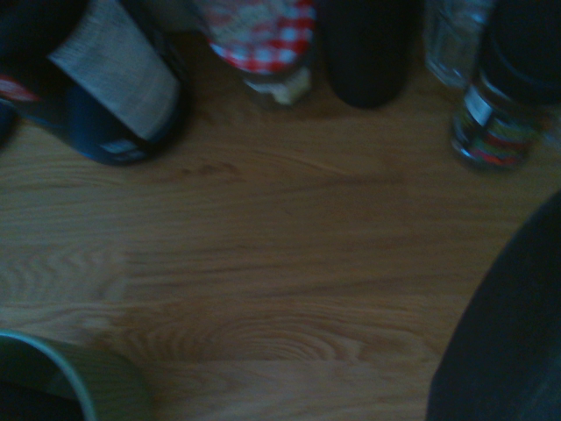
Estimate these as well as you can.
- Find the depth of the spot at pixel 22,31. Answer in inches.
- Around 11.7in.
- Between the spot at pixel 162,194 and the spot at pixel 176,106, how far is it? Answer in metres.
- Close to 0.079m.
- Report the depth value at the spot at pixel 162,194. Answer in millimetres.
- That's 475mm.
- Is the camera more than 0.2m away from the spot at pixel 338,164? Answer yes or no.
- Yes.
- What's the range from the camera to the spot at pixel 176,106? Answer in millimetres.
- Around 459mm.
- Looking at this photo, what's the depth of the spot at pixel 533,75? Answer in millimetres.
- The depth is 311mm.
